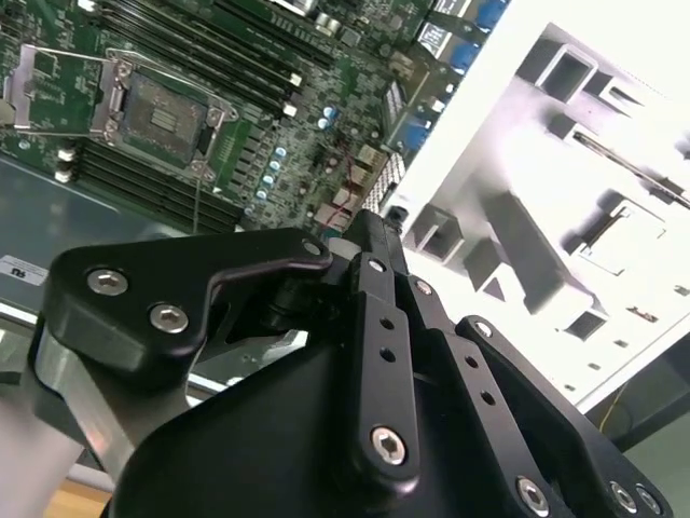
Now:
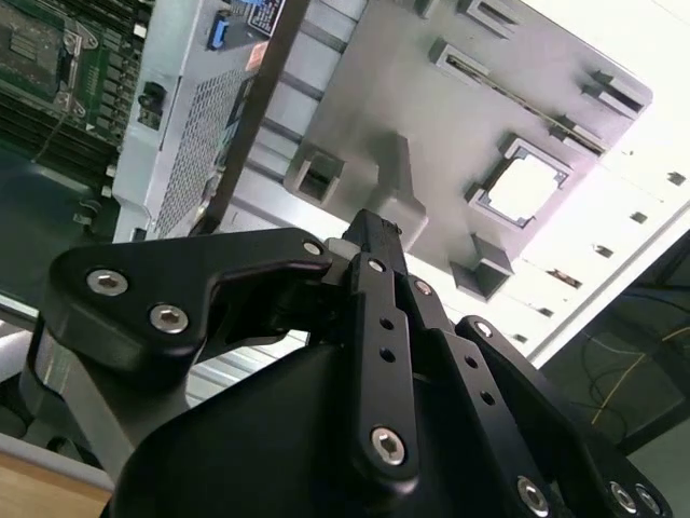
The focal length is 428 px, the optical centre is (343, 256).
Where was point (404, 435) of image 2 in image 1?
on the gripper
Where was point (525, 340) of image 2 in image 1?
[599, 368]
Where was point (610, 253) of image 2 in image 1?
[686, 292]
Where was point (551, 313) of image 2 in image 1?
[627, 345]
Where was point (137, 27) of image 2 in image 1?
[287, 107]
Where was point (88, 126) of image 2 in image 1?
[215, 189]
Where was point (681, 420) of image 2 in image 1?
[684, 412]
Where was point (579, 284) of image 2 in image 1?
[655, 319]
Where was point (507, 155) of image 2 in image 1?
[612, 214]
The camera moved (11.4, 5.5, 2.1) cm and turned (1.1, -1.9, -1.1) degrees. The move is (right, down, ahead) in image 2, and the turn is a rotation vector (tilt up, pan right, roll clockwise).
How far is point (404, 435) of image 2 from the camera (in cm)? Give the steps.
In image 1: it moves with the camera, so can't triangulate
Depth by eye: about 6.6 cm
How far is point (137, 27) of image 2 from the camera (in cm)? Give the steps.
In image 1: (287, 107)
Lens distortion: small
Without the rotation = (287, 107) rotated by (-1.1, 1.9, 1.1) degrees = (304, 116)
Disparity in x = 304 - 137 = 167 px
Pixels from centre = 304 - 343 = -39 px
Depth = (focal length * move right - pixels from centre * move ahead) / disparity = (428 * 11.4 - (-39) * 2.1) / 167 = (4879.2 - (-81.9)) / 167 = 4961.1 / 167 = 29.7 cm
